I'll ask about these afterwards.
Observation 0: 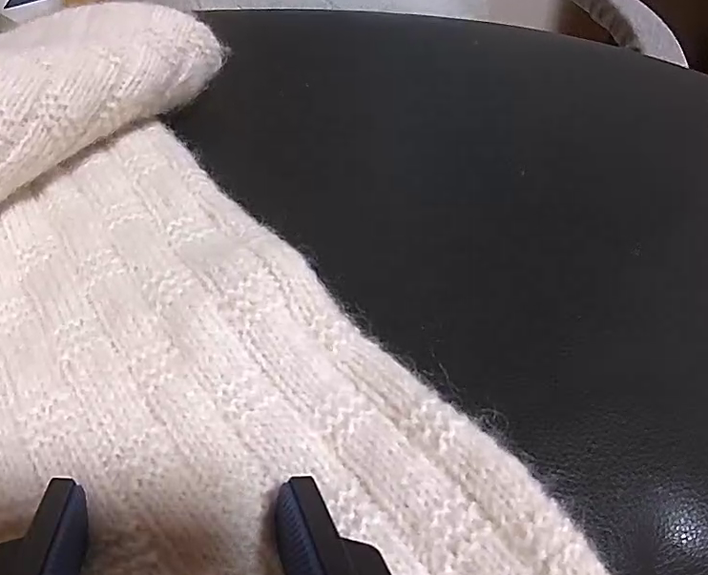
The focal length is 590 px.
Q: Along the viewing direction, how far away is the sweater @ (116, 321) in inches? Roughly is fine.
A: 6
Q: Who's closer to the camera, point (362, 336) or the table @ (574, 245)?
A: point (362, 336)
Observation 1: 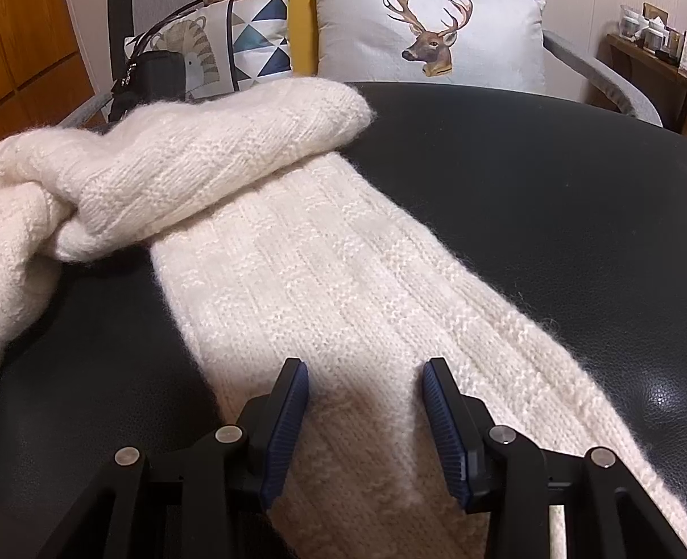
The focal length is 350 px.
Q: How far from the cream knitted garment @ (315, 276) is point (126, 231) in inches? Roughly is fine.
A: 4
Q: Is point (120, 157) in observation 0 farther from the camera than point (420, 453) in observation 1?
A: yes
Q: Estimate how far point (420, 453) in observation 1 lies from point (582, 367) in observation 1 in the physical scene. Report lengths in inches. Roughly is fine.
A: 3
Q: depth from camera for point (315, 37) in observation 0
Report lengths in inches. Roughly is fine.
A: 12
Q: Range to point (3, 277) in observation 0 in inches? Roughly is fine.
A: 6
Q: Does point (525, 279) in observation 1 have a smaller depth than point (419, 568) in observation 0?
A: no
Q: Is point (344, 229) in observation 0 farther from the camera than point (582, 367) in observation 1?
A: yes
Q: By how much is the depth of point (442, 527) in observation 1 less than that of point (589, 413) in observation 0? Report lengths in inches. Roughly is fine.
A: 3
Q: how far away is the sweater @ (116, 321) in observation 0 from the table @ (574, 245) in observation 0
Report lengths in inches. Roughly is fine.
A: 6
